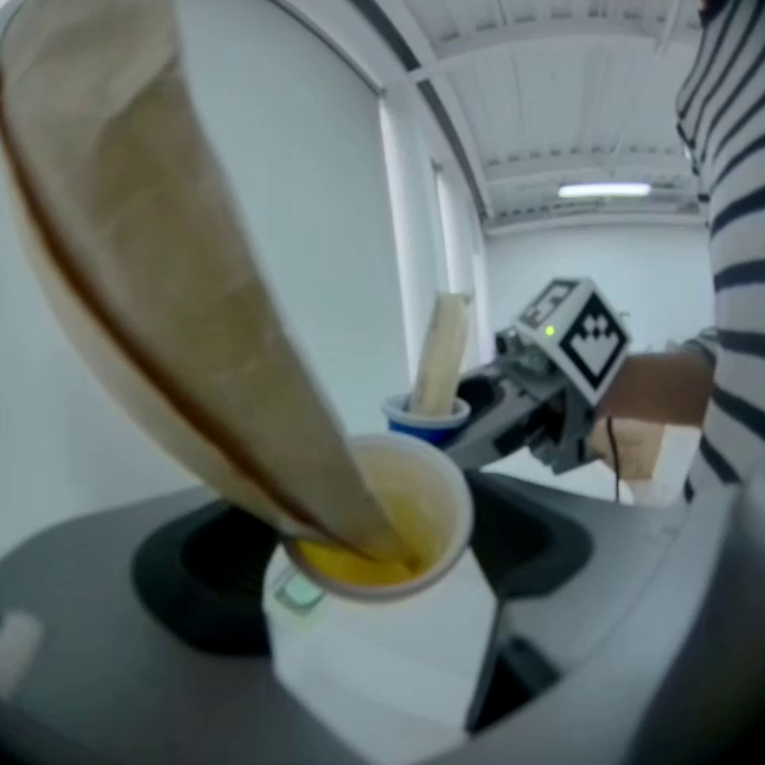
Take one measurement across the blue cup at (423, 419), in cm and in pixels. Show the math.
Actual span: about 6.1 cm
Edge pixels: (386, 416), (464, 423)
Apparent span = sqrt((464 - 386)^2 + (423 - 416)^2) = 78 px
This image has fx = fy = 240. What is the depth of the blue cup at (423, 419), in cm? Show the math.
Distance from the camera = focal length * actual span / apparent span = 240 * 6.1 / 78 = 18.8 cm
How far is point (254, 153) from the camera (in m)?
0.448
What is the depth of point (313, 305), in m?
0.637
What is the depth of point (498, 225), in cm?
314.3
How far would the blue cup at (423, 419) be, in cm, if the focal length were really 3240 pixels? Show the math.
Distance from the camera = focal length * actual span / apparent span = 3240 * 6.1 / 78 = 253.4 cm
